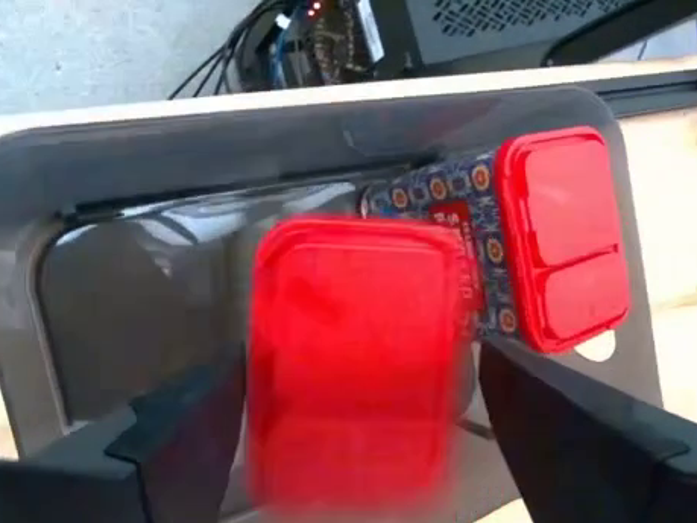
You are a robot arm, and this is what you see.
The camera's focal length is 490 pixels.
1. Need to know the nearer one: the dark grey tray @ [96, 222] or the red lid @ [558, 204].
The red lid.
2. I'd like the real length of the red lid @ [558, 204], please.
6.3 cm.
